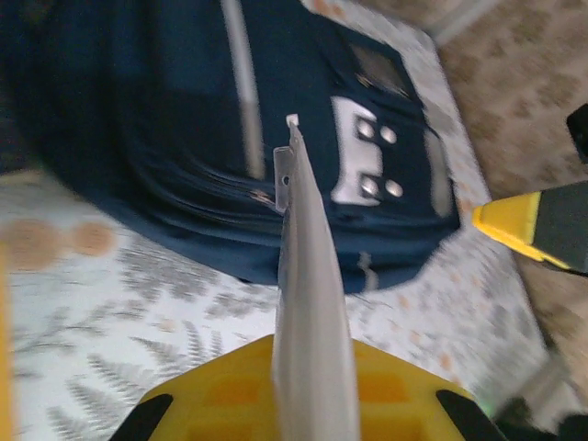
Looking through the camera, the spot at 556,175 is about 67.2 centimeters away.
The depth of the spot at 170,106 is 24.7 centimeters.
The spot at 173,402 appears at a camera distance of 6.1 centimeters.
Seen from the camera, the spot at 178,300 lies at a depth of 30.5 centimeters.
